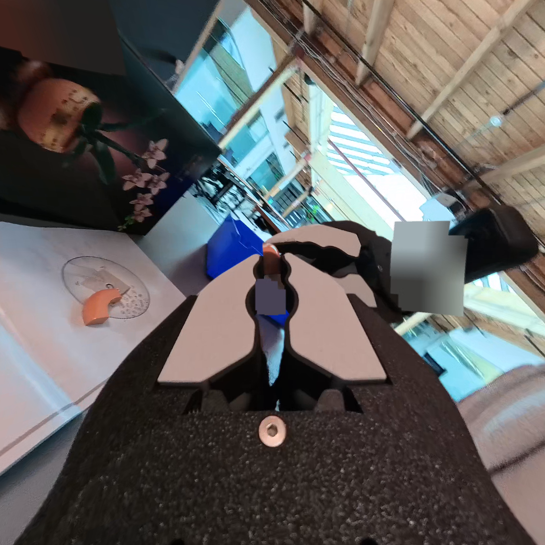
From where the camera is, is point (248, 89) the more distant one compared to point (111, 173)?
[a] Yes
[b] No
[a]

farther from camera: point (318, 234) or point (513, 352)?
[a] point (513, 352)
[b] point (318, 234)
[a]

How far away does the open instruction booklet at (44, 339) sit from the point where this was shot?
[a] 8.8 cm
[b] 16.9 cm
[b]

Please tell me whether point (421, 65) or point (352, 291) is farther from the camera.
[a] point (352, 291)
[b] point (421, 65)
[b]

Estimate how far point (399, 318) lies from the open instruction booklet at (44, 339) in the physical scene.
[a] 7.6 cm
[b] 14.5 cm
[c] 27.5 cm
[c]

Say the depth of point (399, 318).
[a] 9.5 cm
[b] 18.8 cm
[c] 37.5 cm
[b]

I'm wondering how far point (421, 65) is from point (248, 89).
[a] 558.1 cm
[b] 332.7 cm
[b]

